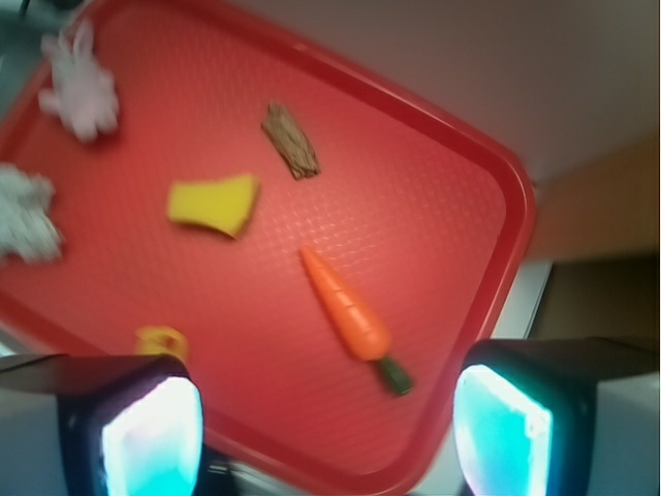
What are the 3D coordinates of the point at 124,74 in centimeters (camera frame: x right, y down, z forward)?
(-16.7, -15.7, 28.6)

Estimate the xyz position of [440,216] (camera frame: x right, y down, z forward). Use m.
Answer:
(0.115, -0.033, 0.309)

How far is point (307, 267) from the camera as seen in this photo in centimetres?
28.2

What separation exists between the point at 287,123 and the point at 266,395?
230 mm

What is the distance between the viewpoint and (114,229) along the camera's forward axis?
10.74 inches

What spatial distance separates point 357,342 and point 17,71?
0.40m

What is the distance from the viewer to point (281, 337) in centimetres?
28.1

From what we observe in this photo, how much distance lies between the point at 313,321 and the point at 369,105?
202 millimetres

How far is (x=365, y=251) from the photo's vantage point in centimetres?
29.7

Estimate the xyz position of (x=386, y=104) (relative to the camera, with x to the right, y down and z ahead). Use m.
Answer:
(0.067, -0.136, 0.308)

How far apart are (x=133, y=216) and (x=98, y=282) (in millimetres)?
60

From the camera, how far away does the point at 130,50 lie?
28.9 cm

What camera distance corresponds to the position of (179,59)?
29.5 centimetres

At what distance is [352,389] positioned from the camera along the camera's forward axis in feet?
0.93

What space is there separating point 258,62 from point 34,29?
0.755ft

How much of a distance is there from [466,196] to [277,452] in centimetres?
27.4

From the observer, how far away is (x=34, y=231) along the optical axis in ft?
0.85

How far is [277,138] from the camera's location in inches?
11.55
